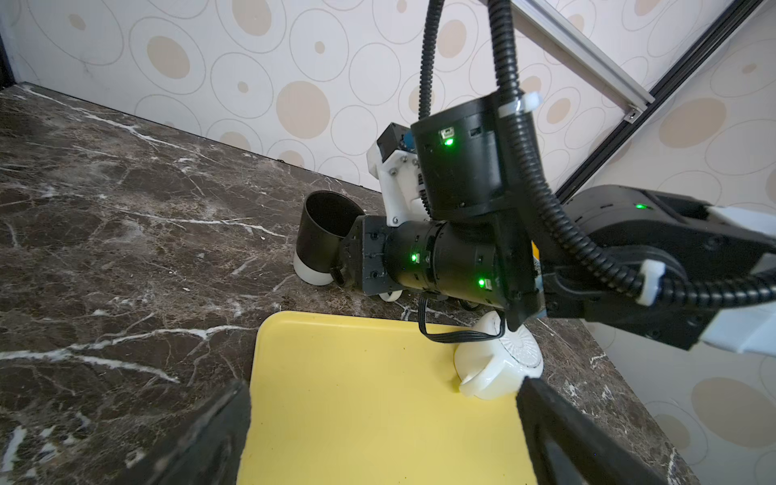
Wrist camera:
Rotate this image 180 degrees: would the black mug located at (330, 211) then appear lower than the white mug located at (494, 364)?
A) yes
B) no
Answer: A
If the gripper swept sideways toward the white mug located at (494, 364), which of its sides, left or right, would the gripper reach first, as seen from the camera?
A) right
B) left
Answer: B
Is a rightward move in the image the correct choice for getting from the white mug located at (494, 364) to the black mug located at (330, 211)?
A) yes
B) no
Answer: B
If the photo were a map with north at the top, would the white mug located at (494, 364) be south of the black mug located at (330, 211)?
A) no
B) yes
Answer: B
